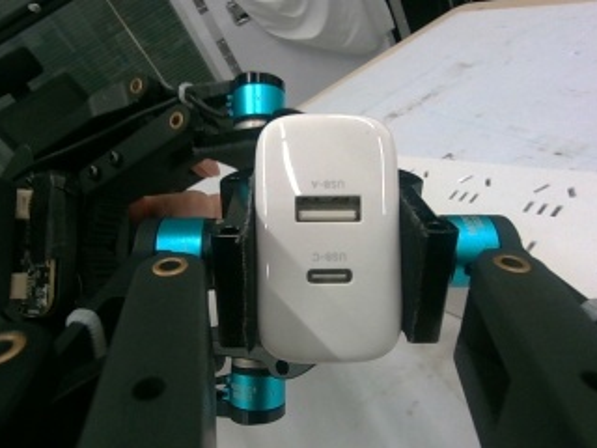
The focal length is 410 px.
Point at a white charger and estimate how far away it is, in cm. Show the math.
Location: (325, 154)
Endpoints: (324, 116), (330, 360)
Size in pixels = √((330 − 324)² + (360 − 116)²) = 244 px
Physical size ≈ 5.7 cm
Distance = focal length × physical size ÷ size in pixels = 410 × 5.7 ÷ 244 = 9.6 cm
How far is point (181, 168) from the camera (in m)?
0.134
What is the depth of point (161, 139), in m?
0.125
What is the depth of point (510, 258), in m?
0.079
